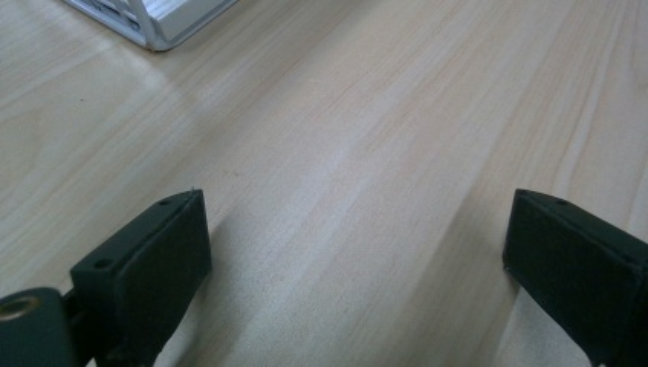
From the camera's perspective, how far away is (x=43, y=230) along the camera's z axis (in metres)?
0.11

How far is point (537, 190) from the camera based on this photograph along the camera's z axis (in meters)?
0.12

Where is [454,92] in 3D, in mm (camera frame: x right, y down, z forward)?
(55, -38, 138)

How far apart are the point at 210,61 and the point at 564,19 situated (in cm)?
17.0

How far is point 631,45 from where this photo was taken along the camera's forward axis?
153 mm

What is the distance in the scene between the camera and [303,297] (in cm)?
10.0

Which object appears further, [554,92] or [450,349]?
[554,92]

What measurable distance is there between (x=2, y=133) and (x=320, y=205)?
0.410 ft

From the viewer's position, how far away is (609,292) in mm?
61

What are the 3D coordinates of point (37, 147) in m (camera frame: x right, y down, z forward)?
(-0.108, -0.014, 0.123)

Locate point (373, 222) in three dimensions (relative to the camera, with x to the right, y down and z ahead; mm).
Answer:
(17, 13, 111)

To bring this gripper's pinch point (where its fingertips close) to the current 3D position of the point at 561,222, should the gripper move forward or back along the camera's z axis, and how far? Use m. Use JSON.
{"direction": "back", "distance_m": 0.042}

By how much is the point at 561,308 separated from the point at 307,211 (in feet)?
0.24

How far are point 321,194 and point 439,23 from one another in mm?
107

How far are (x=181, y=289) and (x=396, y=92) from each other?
10.9 centimetres

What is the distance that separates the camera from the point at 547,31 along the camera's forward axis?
0.514ft

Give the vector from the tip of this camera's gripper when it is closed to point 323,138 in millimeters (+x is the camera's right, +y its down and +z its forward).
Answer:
(-10, -25, 13)

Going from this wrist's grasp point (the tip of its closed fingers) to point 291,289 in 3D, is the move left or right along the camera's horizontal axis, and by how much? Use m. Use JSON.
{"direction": "left", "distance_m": 0.020}

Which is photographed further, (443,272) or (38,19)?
(38,19)

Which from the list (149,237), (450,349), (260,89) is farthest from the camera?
(260,89)

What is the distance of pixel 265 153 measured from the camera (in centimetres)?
12.3

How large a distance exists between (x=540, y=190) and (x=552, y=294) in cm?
5.4

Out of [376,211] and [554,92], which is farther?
[554,92]

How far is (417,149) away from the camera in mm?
125

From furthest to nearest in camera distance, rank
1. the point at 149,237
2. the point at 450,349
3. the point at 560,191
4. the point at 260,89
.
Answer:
the point at 260,89 → the point at 560,191 → the point at 450,349 → the point at 149,237

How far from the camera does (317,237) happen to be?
0.11 meters

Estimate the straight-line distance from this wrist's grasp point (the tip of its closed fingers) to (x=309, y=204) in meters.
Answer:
0.01
